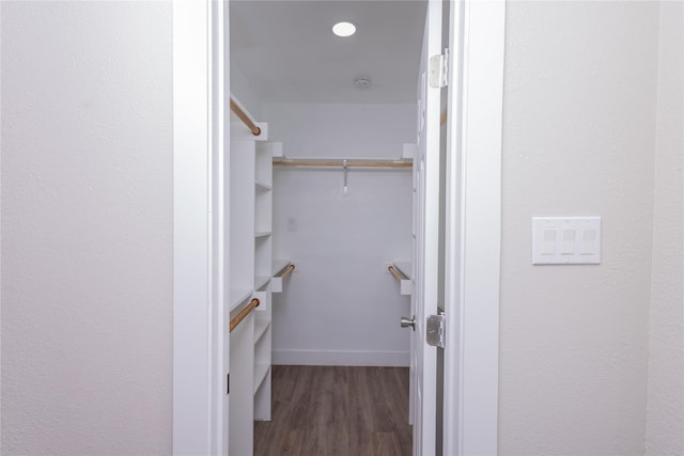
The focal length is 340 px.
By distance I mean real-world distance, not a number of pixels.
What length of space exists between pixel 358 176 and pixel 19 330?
8.21 feet

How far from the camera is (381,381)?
2.75 m

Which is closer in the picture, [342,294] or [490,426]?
[490,426]

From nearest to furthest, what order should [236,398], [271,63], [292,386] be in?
[236,398], [271,63], [292,386]

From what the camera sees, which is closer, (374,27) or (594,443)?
(594,443)

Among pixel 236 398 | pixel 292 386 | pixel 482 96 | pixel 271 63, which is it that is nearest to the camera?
pixel 482 96

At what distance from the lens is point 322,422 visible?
7.11 ft

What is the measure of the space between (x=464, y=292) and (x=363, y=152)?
240cm

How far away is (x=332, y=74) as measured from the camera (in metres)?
2.42

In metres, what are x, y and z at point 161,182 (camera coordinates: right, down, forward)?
(-0.42, -0.11, 0.78)

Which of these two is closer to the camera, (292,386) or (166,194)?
(166,194)

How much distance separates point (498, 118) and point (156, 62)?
79 centimetres

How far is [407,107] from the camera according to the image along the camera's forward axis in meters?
2.98

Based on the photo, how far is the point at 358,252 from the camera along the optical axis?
307cm

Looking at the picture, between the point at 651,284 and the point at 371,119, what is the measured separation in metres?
2.54

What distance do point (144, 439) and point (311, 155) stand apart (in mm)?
2517

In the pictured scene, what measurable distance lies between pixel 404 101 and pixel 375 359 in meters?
2.30

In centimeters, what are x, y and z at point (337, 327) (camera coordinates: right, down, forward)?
(-4, 91, 309)

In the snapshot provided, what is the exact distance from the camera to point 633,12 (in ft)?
2.52

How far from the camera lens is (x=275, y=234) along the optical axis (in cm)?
305

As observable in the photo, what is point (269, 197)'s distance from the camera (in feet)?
7.44

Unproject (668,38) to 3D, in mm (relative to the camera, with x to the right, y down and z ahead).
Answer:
(719, -417, 744)

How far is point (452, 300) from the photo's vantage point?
81 centimetres
